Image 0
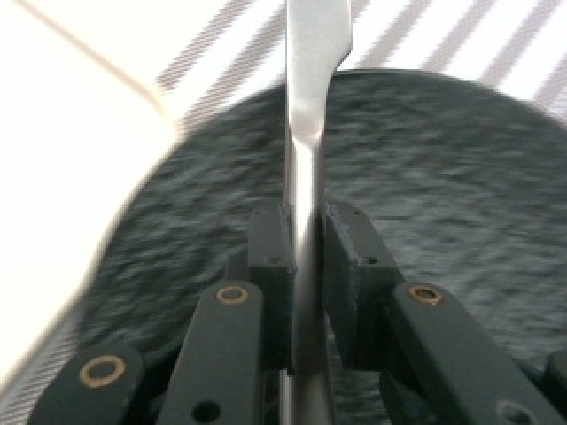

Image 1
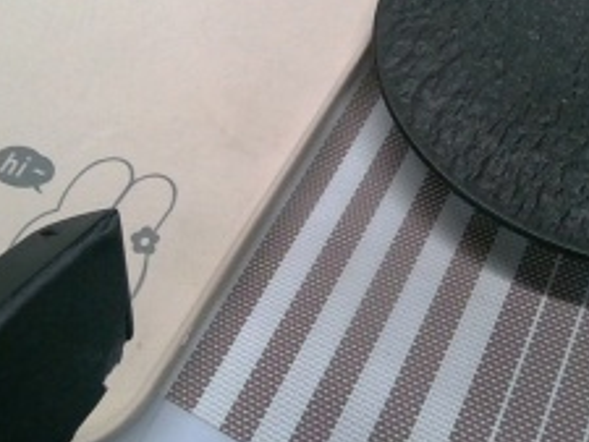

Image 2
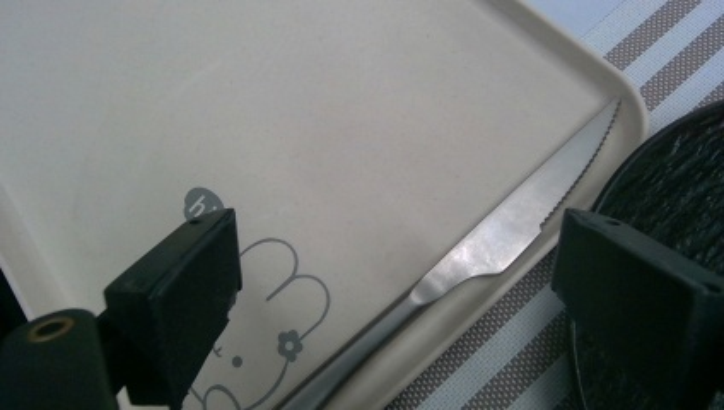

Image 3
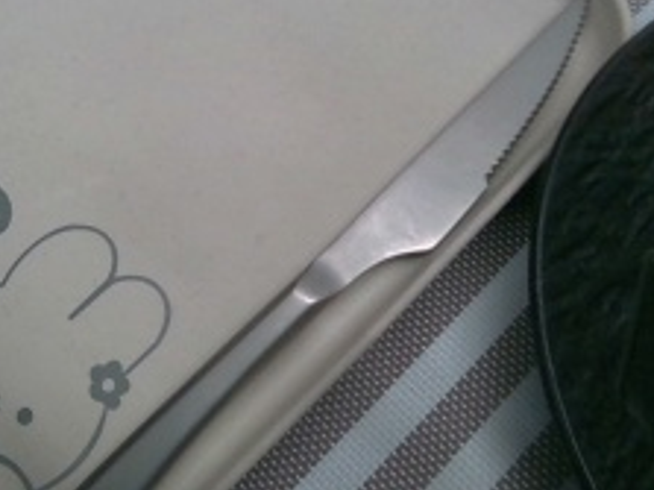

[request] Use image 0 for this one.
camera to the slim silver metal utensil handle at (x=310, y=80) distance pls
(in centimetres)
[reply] 9.9 cm
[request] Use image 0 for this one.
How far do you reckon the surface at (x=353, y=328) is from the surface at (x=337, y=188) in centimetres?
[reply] 7.8 cm
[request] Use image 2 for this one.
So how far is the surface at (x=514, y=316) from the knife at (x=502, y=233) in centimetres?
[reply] 3.5 cm
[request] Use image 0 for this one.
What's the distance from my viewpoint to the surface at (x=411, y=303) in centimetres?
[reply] 6.7 cm
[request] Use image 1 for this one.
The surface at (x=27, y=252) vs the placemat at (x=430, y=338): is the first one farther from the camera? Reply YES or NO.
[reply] NO
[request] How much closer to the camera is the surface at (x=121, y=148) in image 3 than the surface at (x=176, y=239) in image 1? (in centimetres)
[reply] 4.1 cm
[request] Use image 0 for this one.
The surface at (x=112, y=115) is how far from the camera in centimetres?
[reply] 16.6 cm
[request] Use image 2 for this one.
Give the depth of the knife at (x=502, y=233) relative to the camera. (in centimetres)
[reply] 16.0 cm
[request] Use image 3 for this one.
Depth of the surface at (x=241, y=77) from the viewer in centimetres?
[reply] 19.7 cm
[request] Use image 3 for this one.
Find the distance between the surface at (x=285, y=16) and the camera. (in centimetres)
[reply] 20.5 cm
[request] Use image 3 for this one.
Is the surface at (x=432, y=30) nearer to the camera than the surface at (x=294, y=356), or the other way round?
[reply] the surface at (x=294, y=356)
